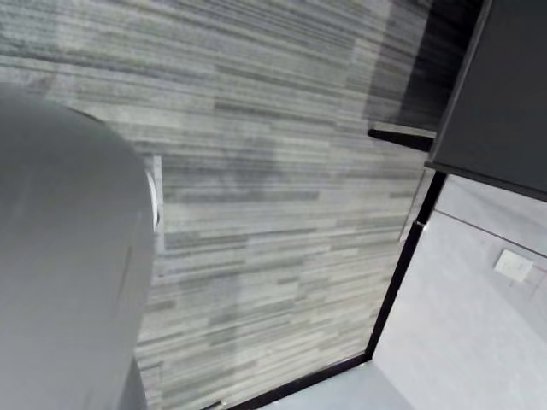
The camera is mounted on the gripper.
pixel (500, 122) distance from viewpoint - 0.49 metres
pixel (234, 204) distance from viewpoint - 0.68 metres
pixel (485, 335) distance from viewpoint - 0.87 metres
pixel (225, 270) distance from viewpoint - 0.72 metres
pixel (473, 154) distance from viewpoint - 0.52 metres
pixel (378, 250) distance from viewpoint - 1.03 metres
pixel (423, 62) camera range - 0.76 metres
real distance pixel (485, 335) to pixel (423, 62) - 0.90 metres
